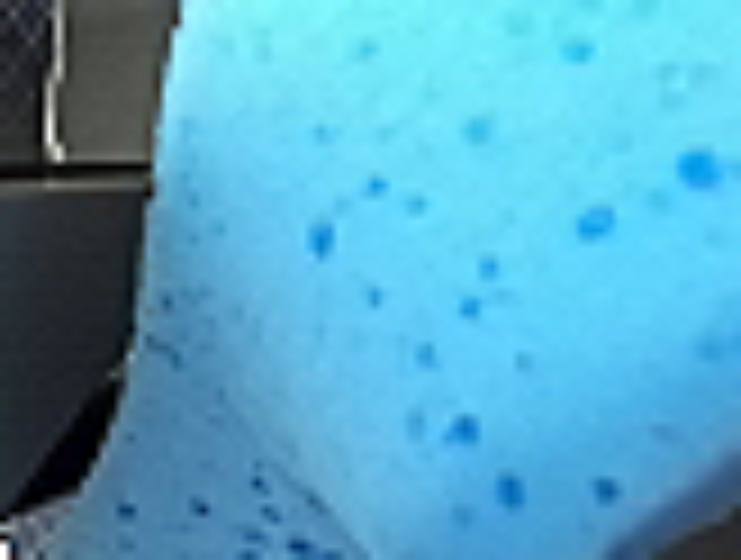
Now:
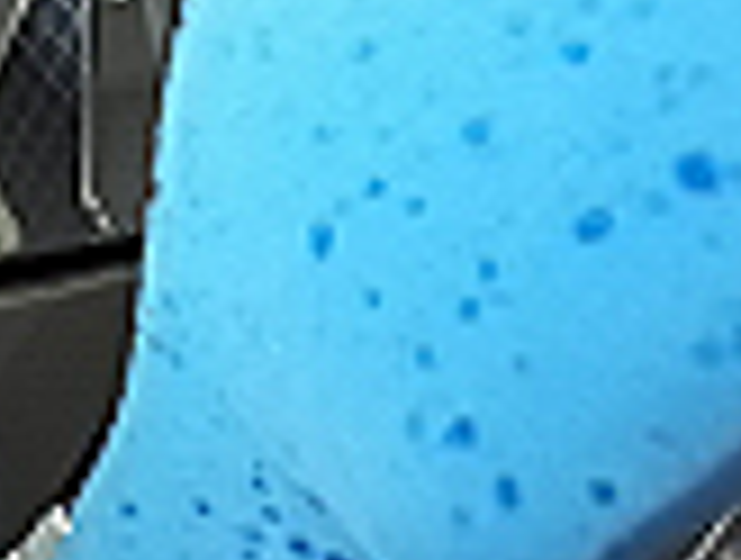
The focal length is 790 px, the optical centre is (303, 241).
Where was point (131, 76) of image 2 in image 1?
[116, 6]
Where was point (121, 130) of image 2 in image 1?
[96, 67]
